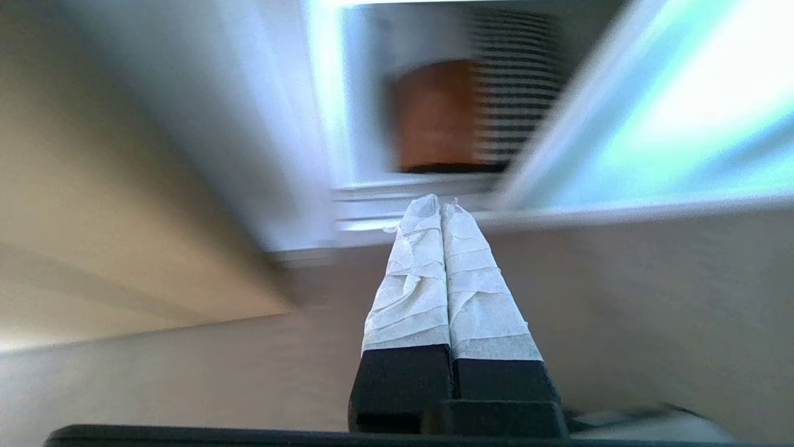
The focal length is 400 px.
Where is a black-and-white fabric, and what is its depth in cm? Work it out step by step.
Position in the image: (530, 92)
Edge pixels: (477, 87), (562, 82)
Span in the image = √((562 − 477)² + (87 − 82)²) = 85 px
Physical span ≈ 17.5 cm
Depth = focal length × physical span ÷ span in the image = 400 × 17.5 ÷ 85 = 82.4 cm
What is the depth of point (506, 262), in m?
0.885
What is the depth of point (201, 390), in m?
0.740
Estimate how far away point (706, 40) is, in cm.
41.6
